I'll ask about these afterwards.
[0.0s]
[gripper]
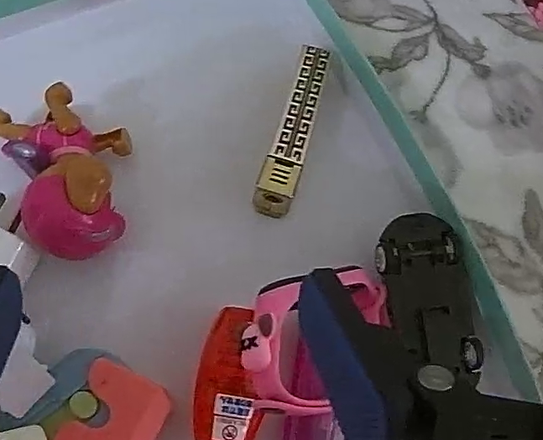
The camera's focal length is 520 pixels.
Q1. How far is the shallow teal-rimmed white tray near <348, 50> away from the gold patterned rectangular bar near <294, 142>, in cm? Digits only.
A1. 5.7

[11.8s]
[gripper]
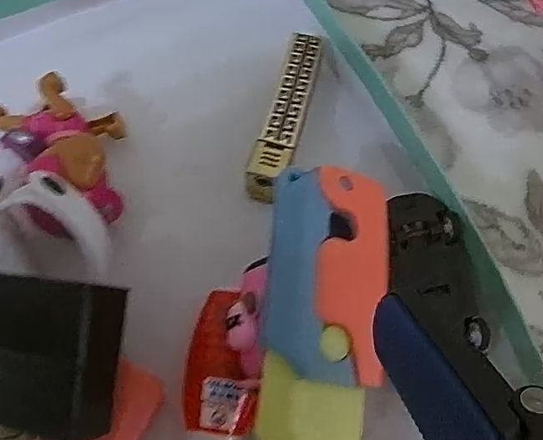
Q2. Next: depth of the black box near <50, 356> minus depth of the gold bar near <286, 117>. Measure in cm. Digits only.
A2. -7.7

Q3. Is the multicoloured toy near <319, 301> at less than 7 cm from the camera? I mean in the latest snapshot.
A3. nope

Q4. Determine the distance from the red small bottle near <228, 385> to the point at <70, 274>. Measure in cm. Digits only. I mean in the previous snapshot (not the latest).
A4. 8.2

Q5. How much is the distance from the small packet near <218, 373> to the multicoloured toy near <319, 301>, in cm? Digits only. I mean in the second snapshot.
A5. 4.7

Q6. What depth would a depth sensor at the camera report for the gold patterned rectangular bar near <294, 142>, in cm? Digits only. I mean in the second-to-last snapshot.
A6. 21.2

